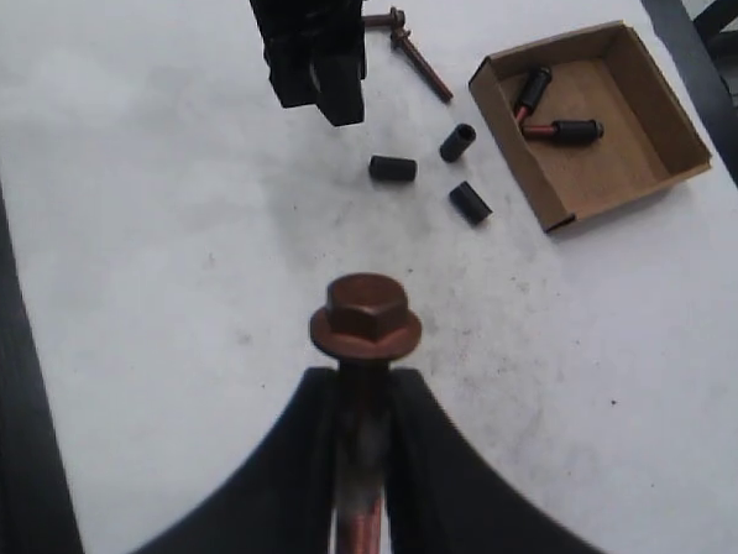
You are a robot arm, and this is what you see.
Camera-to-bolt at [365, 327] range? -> The distance from the camera to the bolt at [365, 327] is 10.2 centimeters.
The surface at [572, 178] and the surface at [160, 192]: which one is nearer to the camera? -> Of the surface at [572, 178] and the surface at [160, 192], the one in front from the camera's view is the surface at [160, 192].
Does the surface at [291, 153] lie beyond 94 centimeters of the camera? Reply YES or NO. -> NO
